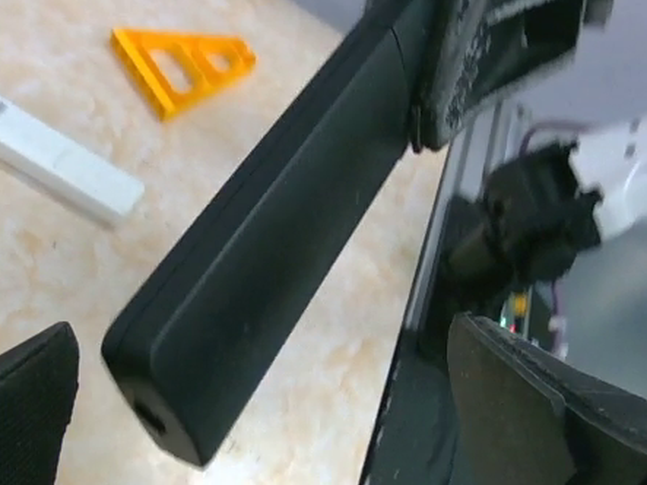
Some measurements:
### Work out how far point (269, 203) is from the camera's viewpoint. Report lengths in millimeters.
Roughly 107 mm

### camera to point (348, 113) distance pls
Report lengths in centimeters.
Roughly 12.7 cm

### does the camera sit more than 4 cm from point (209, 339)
Yes

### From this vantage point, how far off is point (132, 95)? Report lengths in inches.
Roughly 20.7 in

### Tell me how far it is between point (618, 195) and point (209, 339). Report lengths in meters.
Roughly 0.416 m

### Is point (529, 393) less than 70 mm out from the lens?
No

